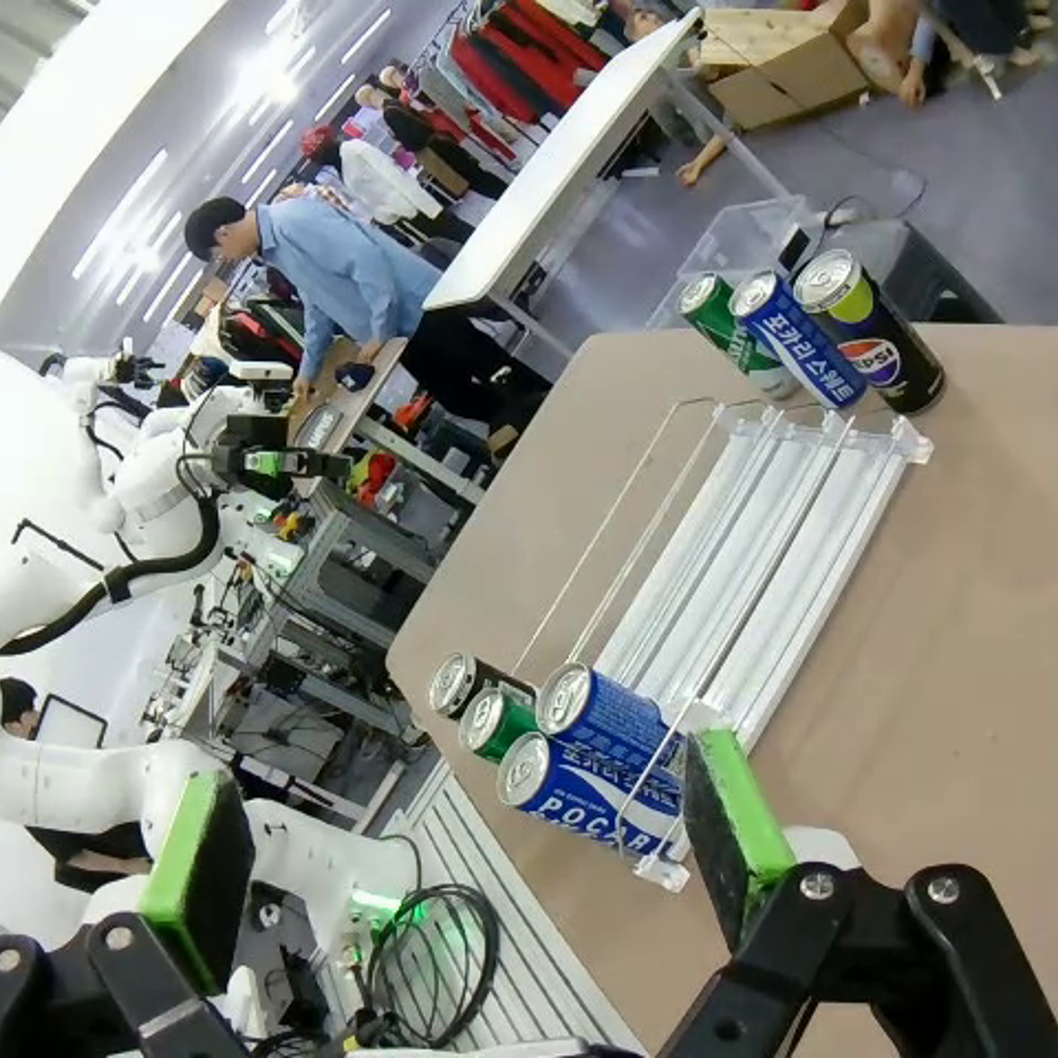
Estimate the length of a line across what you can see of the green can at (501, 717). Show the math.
Actual size ≈ 5.6 cm
Edge pixels: (464, 747), (523, 701)
Apparent size = √((523 - 464)² + (747 - 701)²) = 75 px
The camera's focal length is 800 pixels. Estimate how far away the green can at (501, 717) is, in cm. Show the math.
Depth = focal length · actual size / apparent size = 800 · 5.6 / 75 = 59.7 cm
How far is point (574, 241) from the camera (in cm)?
448.2
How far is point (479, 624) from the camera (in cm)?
99.3
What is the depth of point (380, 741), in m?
3.131
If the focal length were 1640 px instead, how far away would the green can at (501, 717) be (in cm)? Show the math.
Depth = focal length · actual size / apparent size = 1640 · 5.6 / 75 = 122.5 cm
